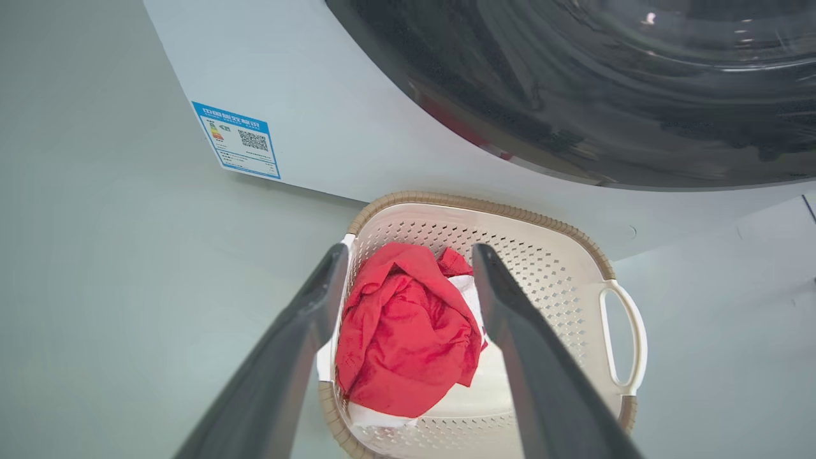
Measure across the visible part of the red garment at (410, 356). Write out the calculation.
True size ≈ 17.2 cm
Opposite edges: (409, 424), (414, 244)
Size in pixels = sqrt((414 - 409)^2 + (424 - 244)^2) = 180 px
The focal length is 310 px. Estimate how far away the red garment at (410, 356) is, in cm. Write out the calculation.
Depth = focal length * true size / size in pixels = 310 * 17.2 / 180 = 29.6 cm
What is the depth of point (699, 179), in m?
0.23
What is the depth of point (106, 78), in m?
0.42
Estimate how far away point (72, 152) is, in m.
0.37
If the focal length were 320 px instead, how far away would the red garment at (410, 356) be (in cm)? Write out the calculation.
Depth = focal length * true size / size in pixels = 320 * 17.2 / 180 = 30.6 cm
